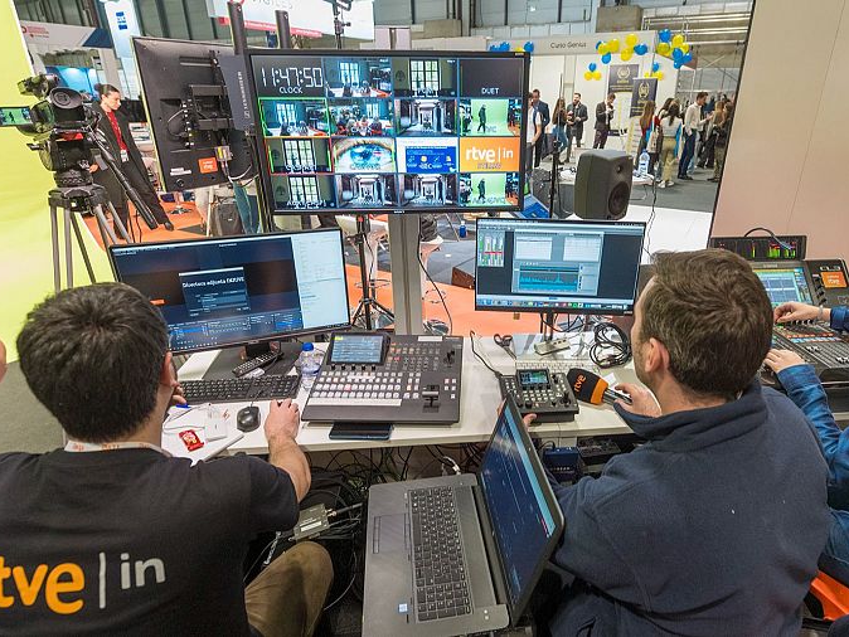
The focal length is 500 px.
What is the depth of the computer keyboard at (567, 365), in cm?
194.5
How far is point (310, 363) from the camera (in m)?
1.897
